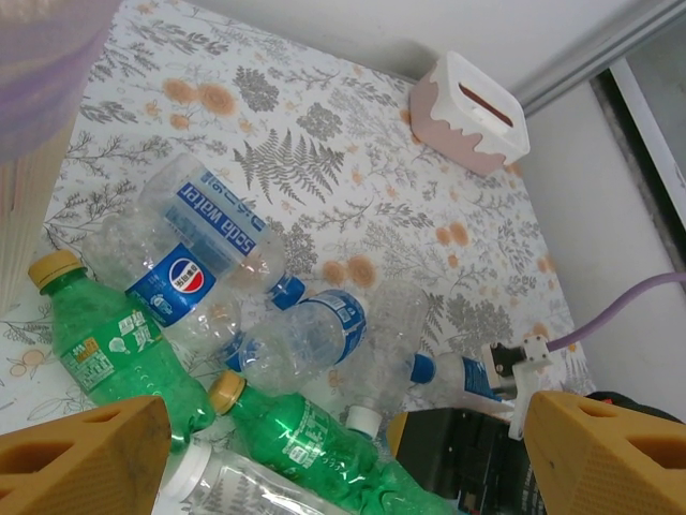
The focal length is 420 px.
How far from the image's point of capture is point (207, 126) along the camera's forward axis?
0.444 m

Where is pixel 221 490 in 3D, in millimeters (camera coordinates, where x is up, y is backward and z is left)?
(-162, -291, 81)

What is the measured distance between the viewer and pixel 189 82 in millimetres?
449

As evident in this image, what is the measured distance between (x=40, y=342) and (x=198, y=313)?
0.362 ft

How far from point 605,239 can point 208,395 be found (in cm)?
80.9

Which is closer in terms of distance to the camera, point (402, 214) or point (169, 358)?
point (169, 358)

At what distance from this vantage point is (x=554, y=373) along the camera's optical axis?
66.1 centimetres

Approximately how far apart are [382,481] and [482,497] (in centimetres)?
11.5

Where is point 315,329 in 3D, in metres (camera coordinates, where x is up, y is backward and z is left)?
(-0.061, -0.359, 0.019)

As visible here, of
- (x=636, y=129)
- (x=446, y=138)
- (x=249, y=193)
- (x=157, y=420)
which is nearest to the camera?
(x=157, y=420)

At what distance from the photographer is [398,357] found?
465 mm

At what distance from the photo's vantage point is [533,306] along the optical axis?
0.694 meters

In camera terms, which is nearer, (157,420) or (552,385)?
(157,420)

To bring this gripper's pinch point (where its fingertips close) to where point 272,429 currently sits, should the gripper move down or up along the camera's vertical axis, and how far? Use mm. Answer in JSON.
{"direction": "down", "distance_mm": 95}

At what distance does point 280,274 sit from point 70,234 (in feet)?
0.567

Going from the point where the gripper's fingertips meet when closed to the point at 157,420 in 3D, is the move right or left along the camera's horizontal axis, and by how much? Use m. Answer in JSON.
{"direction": "left", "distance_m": 0.041}

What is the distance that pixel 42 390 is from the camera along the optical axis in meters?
0.289

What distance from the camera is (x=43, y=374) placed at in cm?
29.3

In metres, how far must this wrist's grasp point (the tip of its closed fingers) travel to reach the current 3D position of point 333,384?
0.344

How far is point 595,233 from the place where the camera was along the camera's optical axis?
0.834 metres

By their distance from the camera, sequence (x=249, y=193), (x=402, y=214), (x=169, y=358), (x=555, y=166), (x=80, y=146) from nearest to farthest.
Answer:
(x=169, y=358), (x=80, y=146), (x=249, y=193), (x=402, y=214), (x=555, y=166)

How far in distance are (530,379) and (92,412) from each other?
11.86 inches

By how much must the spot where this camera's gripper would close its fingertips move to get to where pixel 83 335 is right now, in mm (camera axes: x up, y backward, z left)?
(-15, -174, 165)

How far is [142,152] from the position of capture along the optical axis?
39.1 cm

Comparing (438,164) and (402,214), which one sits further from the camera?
(438,164)

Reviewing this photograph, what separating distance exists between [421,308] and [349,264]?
10.9 cm

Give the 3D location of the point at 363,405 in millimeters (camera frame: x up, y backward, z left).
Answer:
(-145, -416, -25)
